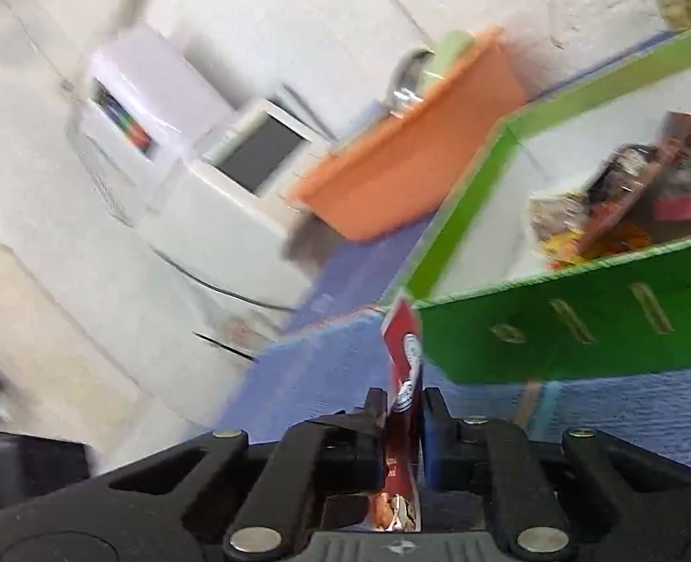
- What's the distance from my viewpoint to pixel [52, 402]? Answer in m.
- About 0.943 m.
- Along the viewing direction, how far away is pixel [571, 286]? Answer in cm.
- Estimated at 17.1 cm.
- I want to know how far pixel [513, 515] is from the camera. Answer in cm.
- Roughly 5.9 cm from the viewpoint.
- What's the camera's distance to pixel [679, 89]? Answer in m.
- Estimated at 0.253 m.
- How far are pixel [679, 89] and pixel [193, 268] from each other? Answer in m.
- It comes to 0.987 m.
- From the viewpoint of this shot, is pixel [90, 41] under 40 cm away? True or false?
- false
